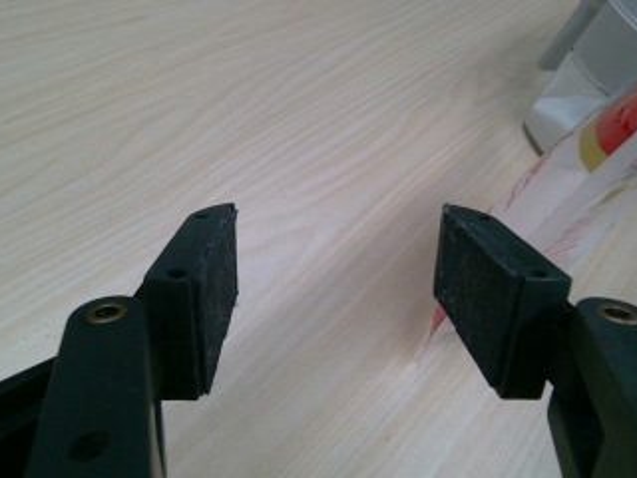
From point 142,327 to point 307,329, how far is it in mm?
160

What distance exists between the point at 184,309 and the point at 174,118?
24.9 centimetres

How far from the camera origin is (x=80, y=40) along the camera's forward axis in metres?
0.327

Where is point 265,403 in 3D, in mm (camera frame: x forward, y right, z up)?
(199, -25, -76)

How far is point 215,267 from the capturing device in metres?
0.089

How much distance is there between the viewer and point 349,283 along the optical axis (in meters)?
0.243

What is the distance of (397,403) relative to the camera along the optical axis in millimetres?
210

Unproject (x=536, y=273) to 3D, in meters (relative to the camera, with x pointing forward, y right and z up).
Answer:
(0.079, 0.040, -0.006)

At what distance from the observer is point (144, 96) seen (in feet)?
0.992

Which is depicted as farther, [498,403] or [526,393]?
[498,403]

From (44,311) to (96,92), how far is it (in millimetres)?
166

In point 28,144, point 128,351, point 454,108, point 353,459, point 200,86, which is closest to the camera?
point 128,351

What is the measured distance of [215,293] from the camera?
0.089m

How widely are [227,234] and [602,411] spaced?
0.077 metres

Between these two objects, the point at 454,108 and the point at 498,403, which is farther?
the point at 454,108

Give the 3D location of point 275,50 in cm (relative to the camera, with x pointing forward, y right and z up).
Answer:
(36.0, -3.6, 15.7)

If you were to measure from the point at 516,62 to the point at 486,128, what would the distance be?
0.118 metres

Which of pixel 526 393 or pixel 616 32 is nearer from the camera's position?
pixel 526 393

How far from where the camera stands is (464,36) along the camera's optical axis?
426mm

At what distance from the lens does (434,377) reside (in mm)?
220

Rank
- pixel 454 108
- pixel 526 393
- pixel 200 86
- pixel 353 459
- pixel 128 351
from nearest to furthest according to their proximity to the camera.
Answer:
pixel 128 351 < pixel 526 393 < pixel 353 459 < pixel 200 86 < pixel 454 108

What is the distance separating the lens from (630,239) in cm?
30.1

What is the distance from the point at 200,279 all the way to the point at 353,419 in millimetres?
150
